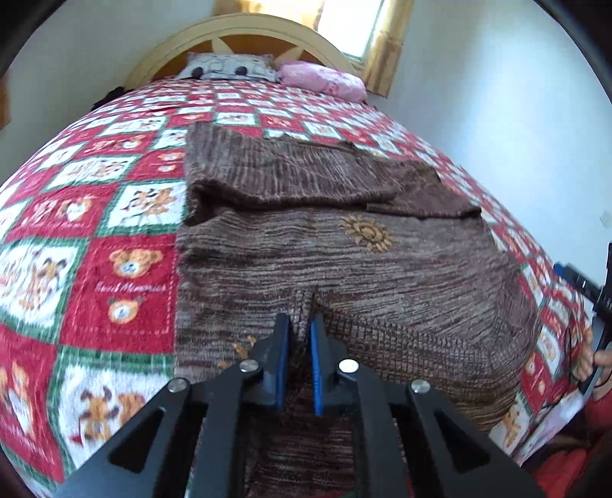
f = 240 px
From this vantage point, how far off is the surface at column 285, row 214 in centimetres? 19.8 centimetres
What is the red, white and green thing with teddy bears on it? a bedspread
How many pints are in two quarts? four pints
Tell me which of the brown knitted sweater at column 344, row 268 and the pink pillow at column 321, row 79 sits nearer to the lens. The brown knitted sweater
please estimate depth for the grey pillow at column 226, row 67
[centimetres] 97.0 centimetres
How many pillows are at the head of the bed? There are two pillows.
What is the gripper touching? a brown knit garment
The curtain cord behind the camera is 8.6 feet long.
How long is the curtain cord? 8.6 feet
